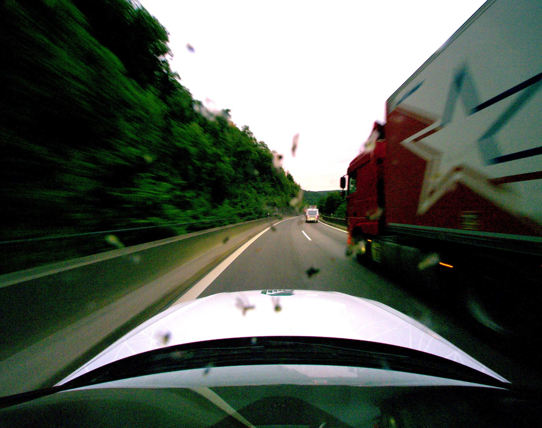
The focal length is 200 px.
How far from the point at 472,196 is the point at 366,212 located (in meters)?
3.06

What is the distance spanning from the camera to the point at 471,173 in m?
2.50

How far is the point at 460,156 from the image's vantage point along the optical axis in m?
2.64

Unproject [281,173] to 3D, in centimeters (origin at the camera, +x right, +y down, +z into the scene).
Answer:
(212, -1152, 6067)

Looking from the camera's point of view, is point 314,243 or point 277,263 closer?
point 277,263

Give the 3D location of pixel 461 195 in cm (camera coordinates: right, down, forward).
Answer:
(243, -22, 265)

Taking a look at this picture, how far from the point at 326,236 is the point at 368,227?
8359 mm

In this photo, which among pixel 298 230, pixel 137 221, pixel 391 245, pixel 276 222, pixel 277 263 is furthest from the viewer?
pixel 276 222

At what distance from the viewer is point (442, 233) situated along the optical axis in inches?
117

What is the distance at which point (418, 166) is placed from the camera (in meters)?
3.43

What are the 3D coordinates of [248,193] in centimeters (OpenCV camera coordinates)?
(-555, -410, 4311)

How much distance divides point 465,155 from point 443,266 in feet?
5.06

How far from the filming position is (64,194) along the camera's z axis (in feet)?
32.6

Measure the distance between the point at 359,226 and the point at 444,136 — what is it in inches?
138

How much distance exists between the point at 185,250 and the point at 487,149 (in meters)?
6.27

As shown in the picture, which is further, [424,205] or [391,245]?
[391,245]

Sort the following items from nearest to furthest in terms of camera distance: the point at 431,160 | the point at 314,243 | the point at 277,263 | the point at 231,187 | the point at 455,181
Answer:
the point at 455,181 < the point at 431,160 < the point at 277,263 < the point at 314,243 < the point at 231,187

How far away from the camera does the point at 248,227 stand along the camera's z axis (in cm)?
1590

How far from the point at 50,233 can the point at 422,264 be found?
13.3 m

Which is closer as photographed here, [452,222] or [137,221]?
[452,222]

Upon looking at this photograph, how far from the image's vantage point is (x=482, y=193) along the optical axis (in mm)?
2369

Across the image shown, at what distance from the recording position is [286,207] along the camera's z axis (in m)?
63.5

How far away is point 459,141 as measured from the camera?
2662 millimetres
